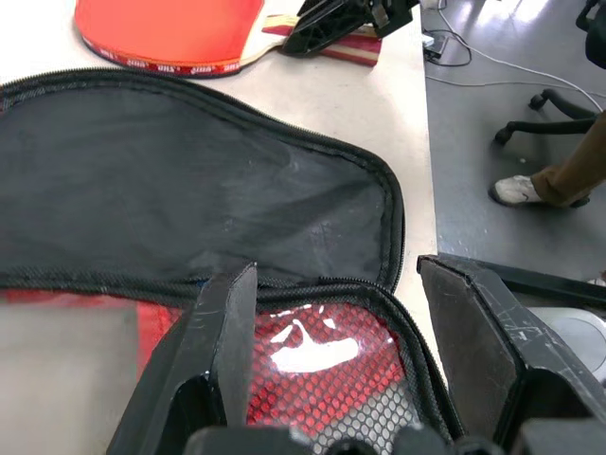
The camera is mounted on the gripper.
### Distance between the white logo at x=308, y=349 and the point at x=201, y=116 please
(Unit: inches) Tell me briefly.
It's about 6.4 in.

### So how far away from us is the point at x=248, y=23 in this picture in inches? Tell me briefly.
Estimated at 11.9 in.

### how far is it the point at x=311, y=247 to the point at x=248, y=23
(Unit: inches) Tell me briefly.
Approximately 8.4 in.

### Is the point at x=201, y=116 located more distant from the camera compared to the white logo at x=308, y=349? Yes or no?
yes

### Check whether the point at x=424, y=185 lies at a greater depth than the point at x=4, y=236. Yes or no?
yes

### Tell me the distance between the point at x=364, y=101 and the point at x=424, y=185. (Unit: inches) Tell me briefly.
Somewhere around 3.3 in.

### Which one is more in the foreground, the point at x=364, y=101 or the point at x=311, y=247? Tell me briefly.
Looks like the point at x=311, y=247.

